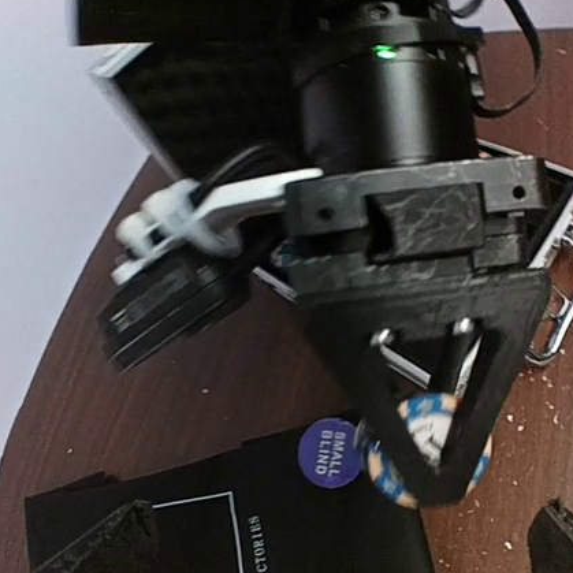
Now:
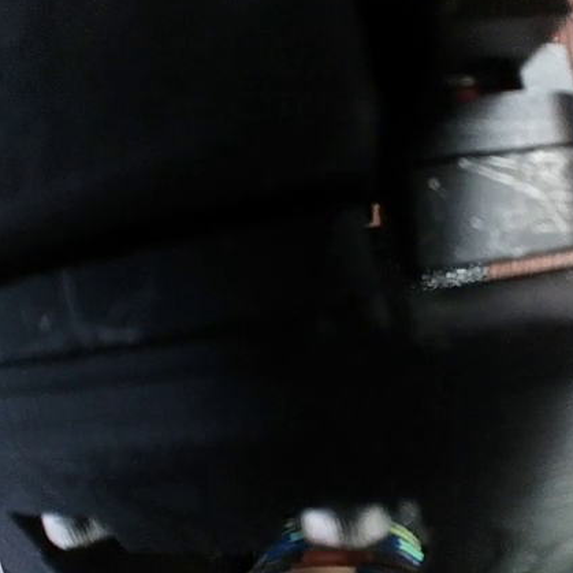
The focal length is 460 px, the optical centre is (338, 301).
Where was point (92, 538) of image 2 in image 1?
on the gripper
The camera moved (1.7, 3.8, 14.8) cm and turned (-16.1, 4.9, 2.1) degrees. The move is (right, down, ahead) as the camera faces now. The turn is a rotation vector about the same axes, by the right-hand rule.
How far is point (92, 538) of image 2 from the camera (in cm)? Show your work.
In image 1: it moves with the camera, so can't triangulate
Depth by eye: about 4.1 cm
